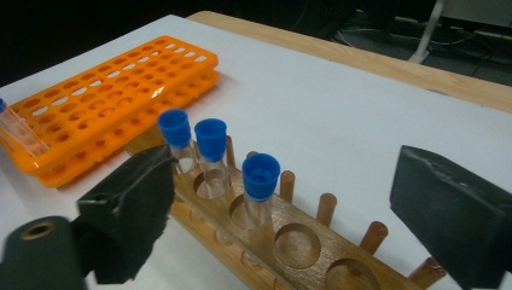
Operator: For a robot that picked up the blue-capped test tube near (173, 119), which way would it carry it to reach the blue cap near (260, 166), left or right in the frame? Answer in JSON.
Robot: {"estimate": "right"}
Operator: Ignoring horizontal offset, is the blue cap near (260, 166) down or up from the blue-capped test tube in the frame? Answer in JSON.
Robot: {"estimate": "down"}
Operator: Is the width of the blue cap near (260, 166) shorter than 4 cm? Answer in JSON.
Robot: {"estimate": true}
